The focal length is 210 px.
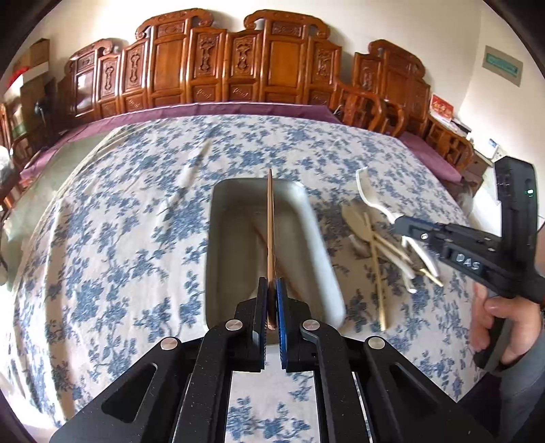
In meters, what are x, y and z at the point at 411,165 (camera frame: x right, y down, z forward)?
(0.438, -0.210, 0.528)

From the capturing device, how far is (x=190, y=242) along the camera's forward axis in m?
0.262

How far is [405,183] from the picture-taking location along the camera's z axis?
44.0 cm

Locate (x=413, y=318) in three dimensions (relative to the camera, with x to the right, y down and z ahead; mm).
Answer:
(190, 117, 219)

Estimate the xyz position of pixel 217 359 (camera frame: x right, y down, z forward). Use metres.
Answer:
(-0.019, 0.043, 0.060)

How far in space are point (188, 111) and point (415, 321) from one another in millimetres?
1184

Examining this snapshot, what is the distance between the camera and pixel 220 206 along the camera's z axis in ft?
0.911

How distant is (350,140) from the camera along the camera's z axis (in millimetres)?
548

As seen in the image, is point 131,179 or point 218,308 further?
point 131,179

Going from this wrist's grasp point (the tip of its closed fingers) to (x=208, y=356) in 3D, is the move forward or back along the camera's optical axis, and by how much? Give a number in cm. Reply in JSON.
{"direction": "back", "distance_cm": 7.0}

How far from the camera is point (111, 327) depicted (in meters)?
0.169

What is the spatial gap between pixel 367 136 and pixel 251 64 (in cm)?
84.5

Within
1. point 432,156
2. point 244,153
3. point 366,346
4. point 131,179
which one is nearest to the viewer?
point 366,346

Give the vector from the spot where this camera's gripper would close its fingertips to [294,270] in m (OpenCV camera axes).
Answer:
(0.027, 0.012, 0.121)

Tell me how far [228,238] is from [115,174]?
313 mm

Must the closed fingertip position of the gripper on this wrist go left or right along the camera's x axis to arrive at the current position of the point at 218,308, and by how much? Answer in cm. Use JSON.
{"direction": "left", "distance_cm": 5.7}

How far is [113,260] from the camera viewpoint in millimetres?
225

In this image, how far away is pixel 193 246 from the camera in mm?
258

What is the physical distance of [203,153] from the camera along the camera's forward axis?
40.7 cm

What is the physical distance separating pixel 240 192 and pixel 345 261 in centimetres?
17.2

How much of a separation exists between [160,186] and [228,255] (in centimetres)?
19.7

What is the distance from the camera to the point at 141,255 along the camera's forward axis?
238mm

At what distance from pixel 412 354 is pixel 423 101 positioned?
1.744 m

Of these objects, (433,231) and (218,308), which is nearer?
(433,231)

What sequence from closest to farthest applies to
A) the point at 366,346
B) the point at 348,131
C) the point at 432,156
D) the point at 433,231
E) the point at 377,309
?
the point at 366,346, the point at 433,231, the point at 377,309, the point at 348,131, the point at 432,156

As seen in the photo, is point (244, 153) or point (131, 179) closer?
point (131, 179)

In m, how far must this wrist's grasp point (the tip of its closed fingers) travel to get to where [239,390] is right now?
0.124
